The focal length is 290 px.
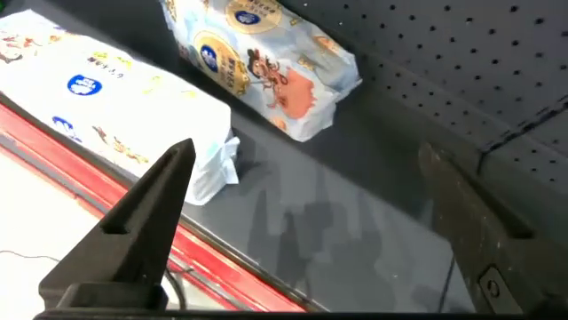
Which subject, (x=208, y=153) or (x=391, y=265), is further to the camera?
(x=391, y=265)

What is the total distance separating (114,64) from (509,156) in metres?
0.485

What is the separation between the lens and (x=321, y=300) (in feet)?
0.936

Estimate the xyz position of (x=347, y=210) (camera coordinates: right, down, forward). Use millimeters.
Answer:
(73, 58, 333)

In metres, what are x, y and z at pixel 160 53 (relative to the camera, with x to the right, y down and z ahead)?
(-0.168, -0.143, 0.392)

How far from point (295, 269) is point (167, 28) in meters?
0.371

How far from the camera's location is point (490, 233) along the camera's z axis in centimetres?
7.8

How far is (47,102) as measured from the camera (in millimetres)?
229

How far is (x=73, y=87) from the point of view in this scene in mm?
223

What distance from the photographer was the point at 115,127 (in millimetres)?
219

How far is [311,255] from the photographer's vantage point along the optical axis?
304 millimetres

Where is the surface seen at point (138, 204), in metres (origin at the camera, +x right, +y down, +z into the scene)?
(-0.044, 0.014, 0.088)

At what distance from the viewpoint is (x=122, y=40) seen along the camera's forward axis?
393 mm

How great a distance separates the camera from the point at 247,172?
0.332 metres

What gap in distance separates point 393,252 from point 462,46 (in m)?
0.248

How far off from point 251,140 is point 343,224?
0.145 metres

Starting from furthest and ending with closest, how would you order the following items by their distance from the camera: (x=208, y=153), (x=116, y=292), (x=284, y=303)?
(x=284, y=303) → (x=208, y=153) → (x=116, y=292)

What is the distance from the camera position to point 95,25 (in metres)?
0.399

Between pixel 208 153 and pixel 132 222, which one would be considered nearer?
pixel 132 222

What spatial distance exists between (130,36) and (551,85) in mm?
518

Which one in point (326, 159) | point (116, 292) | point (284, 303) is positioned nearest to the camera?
point (116, 292)

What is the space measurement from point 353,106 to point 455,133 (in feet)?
0.507
